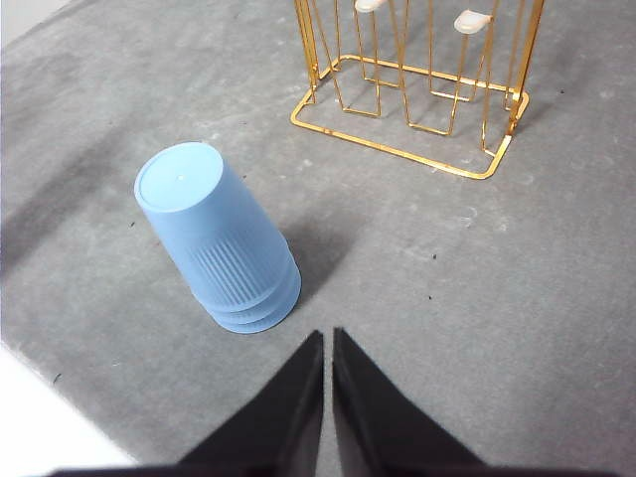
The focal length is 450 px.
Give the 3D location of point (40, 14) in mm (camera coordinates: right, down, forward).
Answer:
(-480, -374, 750)

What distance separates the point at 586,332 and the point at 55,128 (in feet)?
2.06

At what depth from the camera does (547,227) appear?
37.9cm

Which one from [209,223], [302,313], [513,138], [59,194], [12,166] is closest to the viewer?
[209,223]

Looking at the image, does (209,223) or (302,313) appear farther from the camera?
(302,313)

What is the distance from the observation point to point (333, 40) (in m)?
0.59

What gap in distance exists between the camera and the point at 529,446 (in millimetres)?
290

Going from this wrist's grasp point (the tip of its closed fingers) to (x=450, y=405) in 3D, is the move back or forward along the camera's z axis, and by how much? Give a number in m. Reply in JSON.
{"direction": "forward", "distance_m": 0.189}

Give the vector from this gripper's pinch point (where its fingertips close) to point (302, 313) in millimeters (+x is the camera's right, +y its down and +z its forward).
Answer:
(-20, 34, 248)

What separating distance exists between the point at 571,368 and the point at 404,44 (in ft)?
1.36

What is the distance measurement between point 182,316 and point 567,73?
0.46 meters

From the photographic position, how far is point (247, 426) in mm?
76

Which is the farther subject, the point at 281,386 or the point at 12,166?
the point at 12,166

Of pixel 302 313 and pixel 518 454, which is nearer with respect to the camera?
pixel 518 454

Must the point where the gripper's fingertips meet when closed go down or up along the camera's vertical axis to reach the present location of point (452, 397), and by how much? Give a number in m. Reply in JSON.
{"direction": "down", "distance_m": 0.083}

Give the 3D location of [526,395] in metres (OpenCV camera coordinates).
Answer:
(0.137, 0.108, 0.308)

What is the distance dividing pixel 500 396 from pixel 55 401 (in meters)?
0.34

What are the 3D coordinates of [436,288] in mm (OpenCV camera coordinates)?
(90, 42, 364)

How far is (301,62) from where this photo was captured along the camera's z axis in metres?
0.57

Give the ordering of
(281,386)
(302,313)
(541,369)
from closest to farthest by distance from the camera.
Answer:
(281,386) → (541,369) → (302,313)

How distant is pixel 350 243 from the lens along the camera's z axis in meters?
0.40

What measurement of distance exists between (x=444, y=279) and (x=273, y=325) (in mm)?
145

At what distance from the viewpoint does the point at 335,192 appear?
440 millimetres

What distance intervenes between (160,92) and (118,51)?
0.478 ft

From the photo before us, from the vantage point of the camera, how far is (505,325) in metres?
0.34

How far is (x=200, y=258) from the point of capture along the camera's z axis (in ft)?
0.96

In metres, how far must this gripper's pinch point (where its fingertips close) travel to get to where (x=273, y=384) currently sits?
0.03
